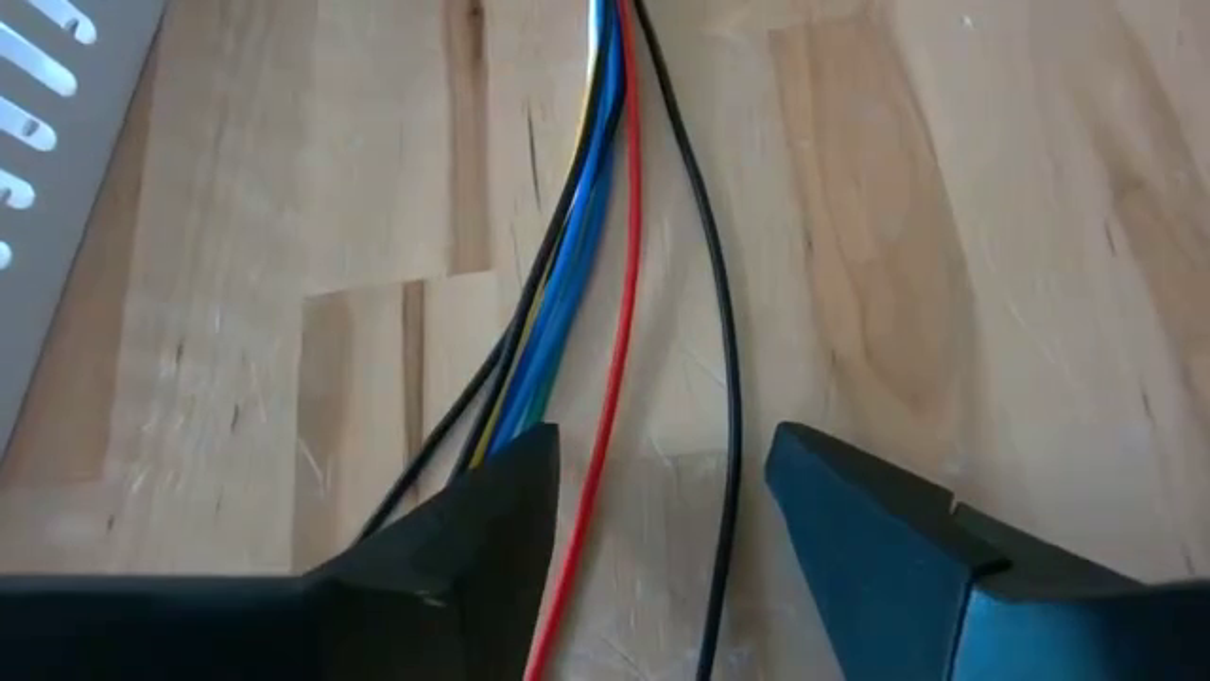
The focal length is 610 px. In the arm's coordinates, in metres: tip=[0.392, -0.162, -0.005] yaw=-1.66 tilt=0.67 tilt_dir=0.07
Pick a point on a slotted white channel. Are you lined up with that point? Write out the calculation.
Slotted white channel: pixel (72, 40)
Where the gripper would land if lowered vertically: (666, 454)
Offset right in the image ≈ -0.132 m
Offset up in the image ≈ 0.095 m
Image right, in the arm's axes = (cos(yaw), sin(yaw)) = (cos(-1.66), sin(-1.66)) = (-0.089, -0.996)
Image up, in the arm's axes = (-sin(yaw), cos(yaw)) = (0.996, -0.089)
Move = offset right × image right + offset up × image up = -0.132 × (-0.089, -0.996) + 0.095 × (0.996, -0.089) = (0.106, 0.123) m
Target = tip + move = (0.392, -0.162) + (0.106, 0.123) = (0.498, -0.039) m
Distance to move = √(0.106² + 0.123²) = 0.162 m
Lined up (within 0.02 m)? 0.162 ≥ 0.02, so no
